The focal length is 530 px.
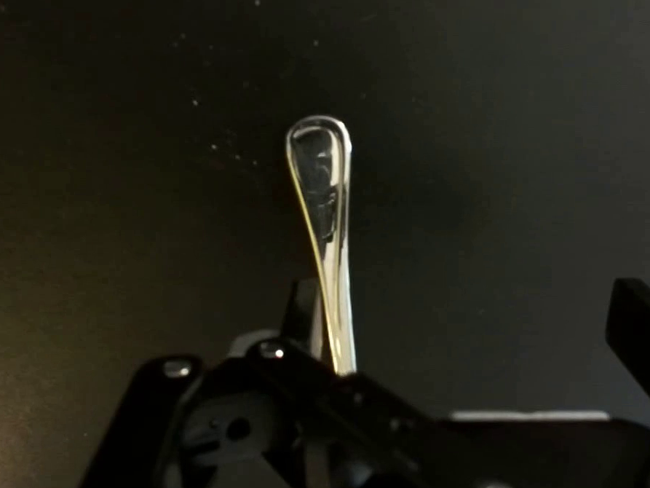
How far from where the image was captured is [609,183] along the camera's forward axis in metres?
0.209

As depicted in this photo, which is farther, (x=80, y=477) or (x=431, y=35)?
(x=80, y=477)

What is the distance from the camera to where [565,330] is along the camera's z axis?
0.741 ft

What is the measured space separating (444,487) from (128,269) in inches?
6.22

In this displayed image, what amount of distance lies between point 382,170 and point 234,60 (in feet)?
0.209

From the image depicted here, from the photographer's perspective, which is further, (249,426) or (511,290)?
(511,290)

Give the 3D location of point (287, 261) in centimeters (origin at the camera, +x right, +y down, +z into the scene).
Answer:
(-1.4, 0.7, 20.4)

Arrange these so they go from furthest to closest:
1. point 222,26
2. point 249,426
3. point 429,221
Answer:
point 429,221
point 222,26
point 249,426

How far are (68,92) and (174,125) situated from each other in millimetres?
34

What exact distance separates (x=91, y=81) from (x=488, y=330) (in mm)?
175

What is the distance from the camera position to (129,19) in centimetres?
17.8

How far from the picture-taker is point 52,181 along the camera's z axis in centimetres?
18.9

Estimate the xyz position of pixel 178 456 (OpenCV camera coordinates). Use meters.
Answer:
(-0.024, 0.034, 0.089)

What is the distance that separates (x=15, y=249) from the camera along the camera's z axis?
0.637 ft

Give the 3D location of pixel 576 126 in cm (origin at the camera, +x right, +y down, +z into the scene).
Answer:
(9.8, -4.6, 20.1)

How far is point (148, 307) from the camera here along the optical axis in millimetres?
204

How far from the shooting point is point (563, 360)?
0.230 meters

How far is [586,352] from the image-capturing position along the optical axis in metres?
0.230

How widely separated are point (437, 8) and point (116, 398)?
7.40 inches

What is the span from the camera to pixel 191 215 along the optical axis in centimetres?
19.6

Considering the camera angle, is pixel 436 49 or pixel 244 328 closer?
pixel 436 49

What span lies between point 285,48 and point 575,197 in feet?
0.414

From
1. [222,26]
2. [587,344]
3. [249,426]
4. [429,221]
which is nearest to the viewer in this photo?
[249,426]
